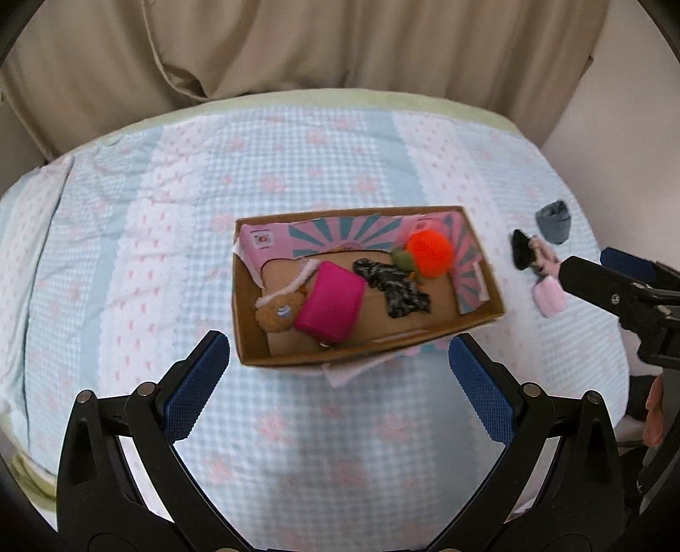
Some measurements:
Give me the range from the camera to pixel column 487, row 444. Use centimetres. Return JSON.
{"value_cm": 27.1}

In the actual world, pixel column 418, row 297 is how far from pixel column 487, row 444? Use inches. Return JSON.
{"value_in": 10.2}

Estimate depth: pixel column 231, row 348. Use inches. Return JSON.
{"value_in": 12.2}

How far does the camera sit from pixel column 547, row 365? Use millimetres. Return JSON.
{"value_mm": 321}

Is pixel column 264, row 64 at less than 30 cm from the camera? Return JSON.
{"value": false}

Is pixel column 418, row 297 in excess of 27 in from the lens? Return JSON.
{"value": false}

